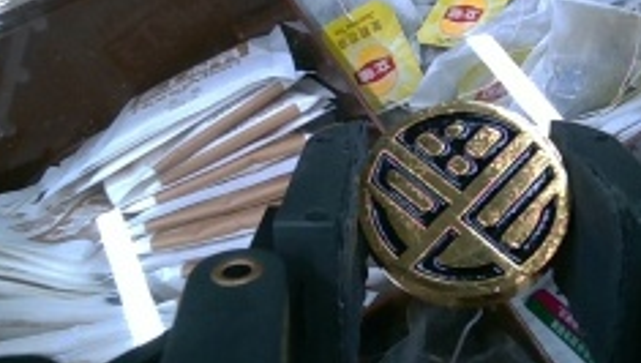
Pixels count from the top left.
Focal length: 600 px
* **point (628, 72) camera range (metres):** 0.157
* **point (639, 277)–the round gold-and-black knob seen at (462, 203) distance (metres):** 0.027
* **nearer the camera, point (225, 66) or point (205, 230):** point (205, 230)
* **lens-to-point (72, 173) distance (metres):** 0.181
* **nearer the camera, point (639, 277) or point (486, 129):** point (639, 277)
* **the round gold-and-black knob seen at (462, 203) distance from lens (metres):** 0.087
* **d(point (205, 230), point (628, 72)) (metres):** 0.123
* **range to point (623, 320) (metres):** 0.071
